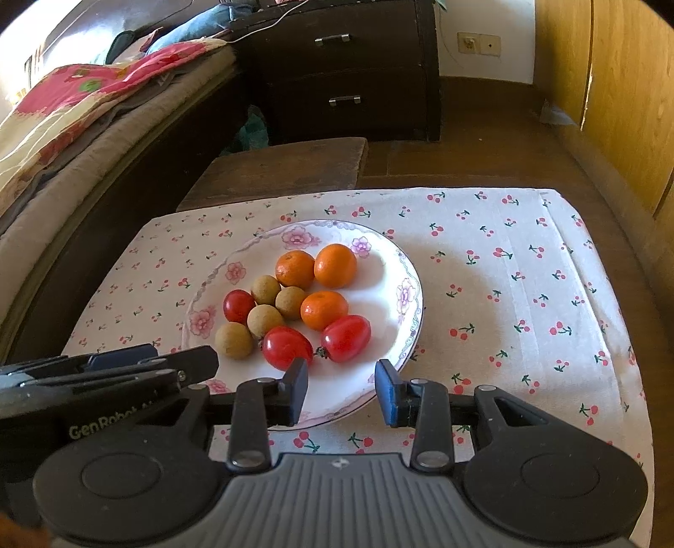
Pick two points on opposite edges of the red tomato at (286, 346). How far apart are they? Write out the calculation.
True size ≈ 3.2 cm
Endpoints: (263, 353), (309, 341)
Size in pixels = √((309 − 263)² + (353 − 341)²) = 48 px
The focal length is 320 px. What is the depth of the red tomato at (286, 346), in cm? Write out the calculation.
Depth = focal length × true size / size in pixels = 320 × 3.2 / 48 = 21.3 cm
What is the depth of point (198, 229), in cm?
36.4
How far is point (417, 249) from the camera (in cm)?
27.4
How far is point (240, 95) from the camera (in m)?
0.710
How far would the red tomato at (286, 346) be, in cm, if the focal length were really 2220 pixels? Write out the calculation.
Depth = focal length × true size / size in pixels = 2220 × 3.2 / 48 = 148.0 cm
